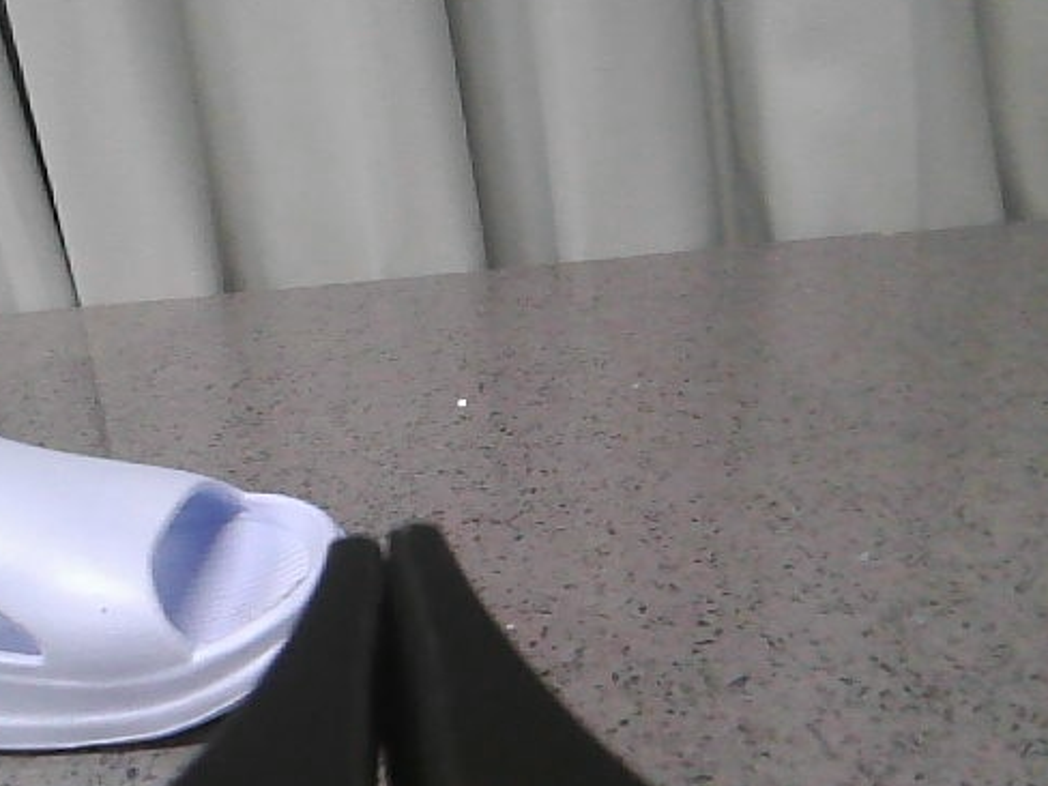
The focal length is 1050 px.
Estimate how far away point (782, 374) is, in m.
0.436
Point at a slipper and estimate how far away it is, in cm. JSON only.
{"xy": [20, 598], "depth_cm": 26.5}
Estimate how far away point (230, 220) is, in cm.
66.8
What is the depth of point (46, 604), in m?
0.264
